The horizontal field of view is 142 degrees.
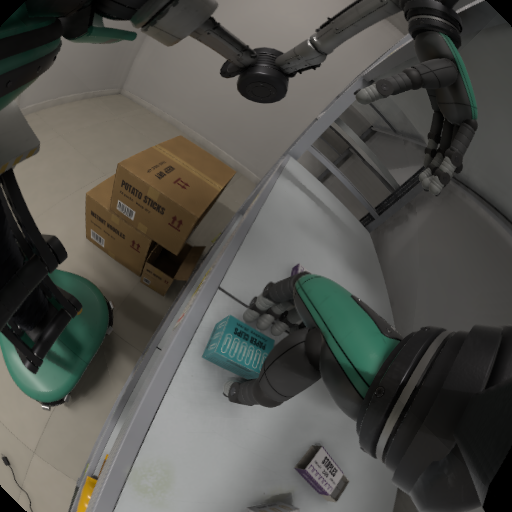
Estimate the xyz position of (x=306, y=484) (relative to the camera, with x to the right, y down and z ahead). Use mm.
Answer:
(56, 253, 122)

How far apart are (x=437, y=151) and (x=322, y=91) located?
2.216m

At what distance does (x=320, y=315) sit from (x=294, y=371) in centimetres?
3.0

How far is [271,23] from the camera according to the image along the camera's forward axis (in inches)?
46.58

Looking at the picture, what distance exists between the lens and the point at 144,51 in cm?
150.6

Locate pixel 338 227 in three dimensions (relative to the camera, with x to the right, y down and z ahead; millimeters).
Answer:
(250, -86, 591)

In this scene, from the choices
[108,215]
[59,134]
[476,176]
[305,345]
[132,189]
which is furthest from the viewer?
[59,134]

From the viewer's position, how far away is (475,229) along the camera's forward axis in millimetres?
399

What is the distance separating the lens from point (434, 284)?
0.479 m

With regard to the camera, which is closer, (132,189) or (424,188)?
(424,188)

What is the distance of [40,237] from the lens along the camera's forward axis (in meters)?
0.204

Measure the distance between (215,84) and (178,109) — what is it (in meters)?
0.596

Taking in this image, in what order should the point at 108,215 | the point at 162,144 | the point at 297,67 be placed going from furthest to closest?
the point at 162,144 → the point at 108,215 → the point at 297,67

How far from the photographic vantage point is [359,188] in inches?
53.35

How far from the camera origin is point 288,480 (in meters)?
0.120

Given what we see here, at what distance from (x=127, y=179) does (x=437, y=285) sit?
112.6 cm

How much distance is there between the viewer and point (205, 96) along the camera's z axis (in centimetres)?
190.4

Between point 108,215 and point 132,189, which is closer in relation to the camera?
point 132,189

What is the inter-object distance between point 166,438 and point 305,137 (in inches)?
34.75

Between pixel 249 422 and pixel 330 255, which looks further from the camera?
pixel 330 255

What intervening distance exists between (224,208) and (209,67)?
1.779 meters

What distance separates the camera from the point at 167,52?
1.531 meters

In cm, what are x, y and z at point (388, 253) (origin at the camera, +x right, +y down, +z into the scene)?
(56.4, -1.1, 75.8)
